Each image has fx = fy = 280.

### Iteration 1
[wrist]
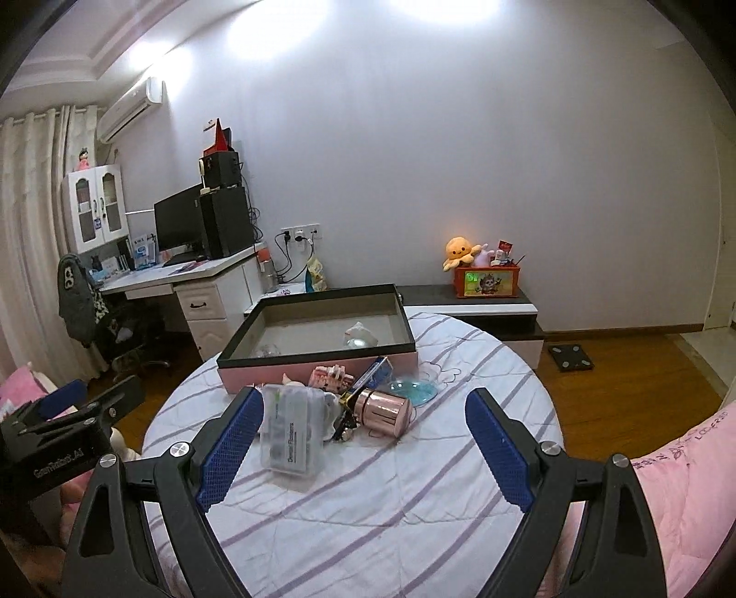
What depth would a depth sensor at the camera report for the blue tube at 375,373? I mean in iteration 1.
33.2 centimetres
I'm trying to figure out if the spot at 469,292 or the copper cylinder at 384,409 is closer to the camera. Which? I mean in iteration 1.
The copper cylinder at 384,409

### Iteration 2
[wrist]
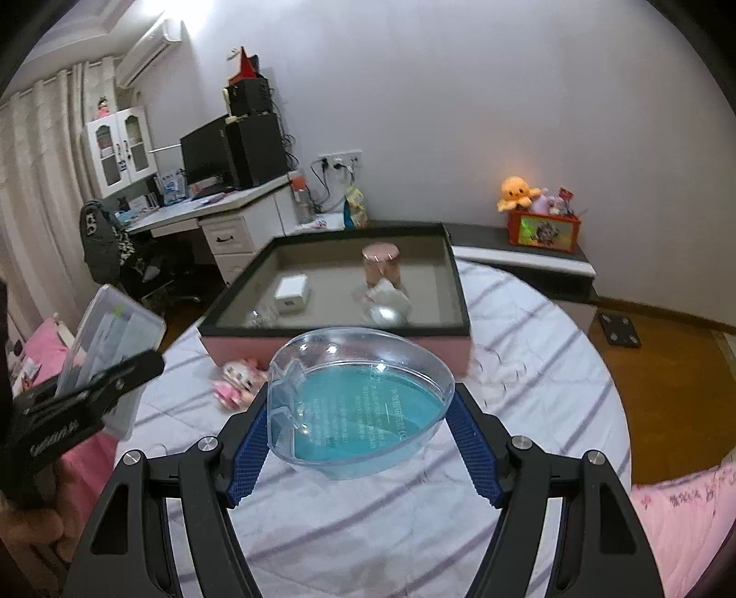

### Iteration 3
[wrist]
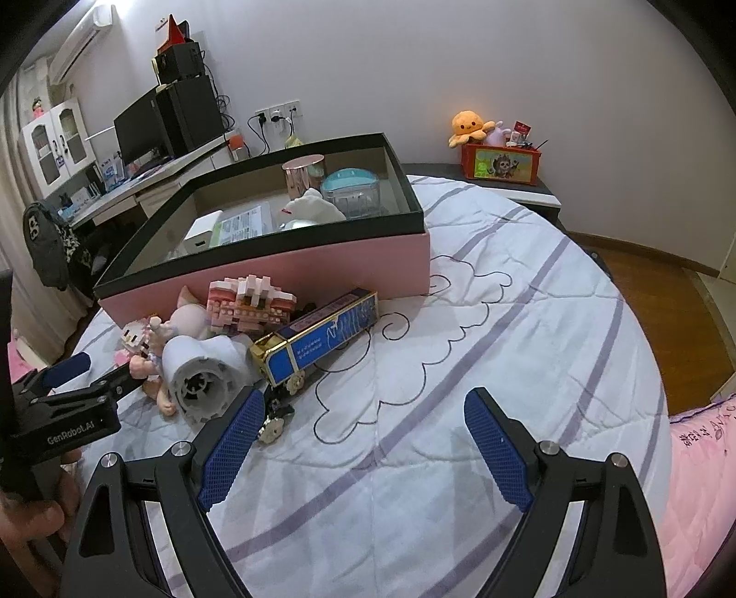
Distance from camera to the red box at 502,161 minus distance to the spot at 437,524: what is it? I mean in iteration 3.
82.5 centimetres
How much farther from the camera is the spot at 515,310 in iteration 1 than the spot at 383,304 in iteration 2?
87.9 centimetres
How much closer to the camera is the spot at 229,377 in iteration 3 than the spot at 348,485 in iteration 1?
10.4 centimetres
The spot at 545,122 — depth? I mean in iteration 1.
103.0 centimetres
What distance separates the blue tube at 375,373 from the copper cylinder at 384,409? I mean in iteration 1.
5.8 centimetres
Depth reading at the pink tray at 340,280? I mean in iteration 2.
40.6 centimetres
